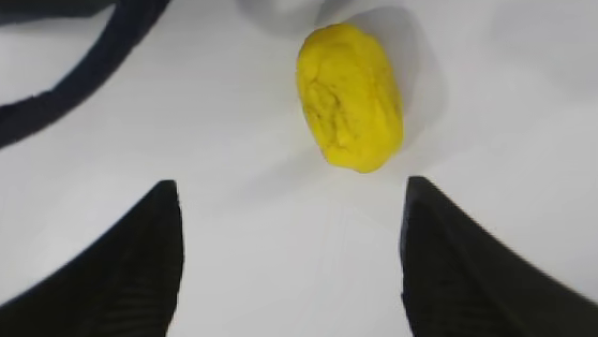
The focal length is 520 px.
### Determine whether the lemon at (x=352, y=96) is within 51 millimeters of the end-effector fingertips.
no

